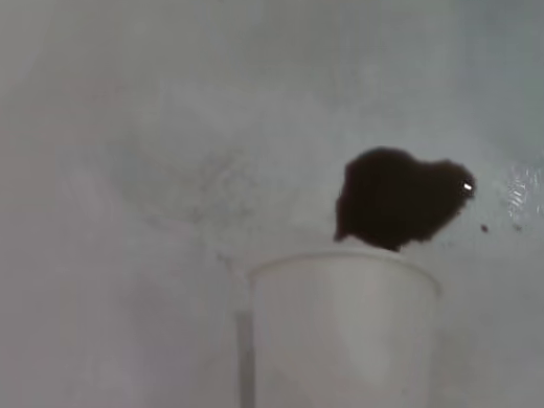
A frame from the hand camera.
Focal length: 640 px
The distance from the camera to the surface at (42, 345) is 314 millimeters.
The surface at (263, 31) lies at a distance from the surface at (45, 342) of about 218 millimeters.
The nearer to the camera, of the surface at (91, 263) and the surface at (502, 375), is the surface at (502, 375).
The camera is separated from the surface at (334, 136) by 343 millimeters.
